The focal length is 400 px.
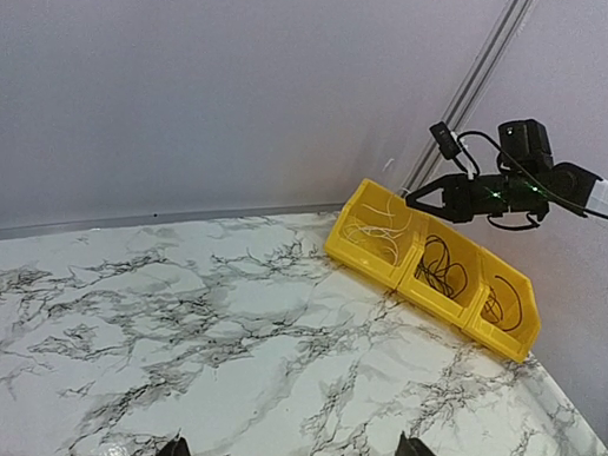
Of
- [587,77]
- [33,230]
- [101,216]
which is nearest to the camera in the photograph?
[33,230]

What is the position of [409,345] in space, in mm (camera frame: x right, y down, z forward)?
(143, 157, 508)

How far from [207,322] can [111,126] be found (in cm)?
24.9

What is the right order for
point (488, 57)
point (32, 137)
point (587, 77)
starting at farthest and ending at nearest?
point (488, 57)
point (587, 77)
point (32, 137)

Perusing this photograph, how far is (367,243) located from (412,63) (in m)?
0.314

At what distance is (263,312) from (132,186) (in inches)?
9.23

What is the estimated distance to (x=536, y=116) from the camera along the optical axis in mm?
635

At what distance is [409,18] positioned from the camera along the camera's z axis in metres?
0.538

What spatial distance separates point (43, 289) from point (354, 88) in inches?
19.75

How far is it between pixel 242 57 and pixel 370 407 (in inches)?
16.99

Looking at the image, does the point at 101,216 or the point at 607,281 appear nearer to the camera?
the point at 101,216

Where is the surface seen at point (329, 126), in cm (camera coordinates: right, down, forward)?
(4.0, -15.9, 61.1)

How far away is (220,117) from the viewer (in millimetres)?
491

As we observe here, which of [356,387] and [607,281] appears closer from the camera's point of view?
[356,387]

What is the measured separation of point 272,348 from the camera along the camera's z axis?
16.61 inches

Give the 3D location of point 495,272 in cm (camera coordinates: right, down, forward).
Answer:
(34.0, 7.5, 64.8)

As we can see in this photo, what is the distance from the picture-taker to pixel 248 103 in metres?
0.500

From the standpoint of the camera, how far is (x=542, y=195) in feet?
1.506

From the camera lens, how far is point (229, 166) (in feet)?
1.821

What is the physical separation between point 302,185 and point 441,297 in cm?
29.2

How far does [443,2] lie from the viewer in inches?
21.57

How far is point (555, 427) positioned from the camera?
0.480m

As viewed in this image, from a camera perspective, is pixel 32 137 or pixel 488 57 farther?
pixel 488 57
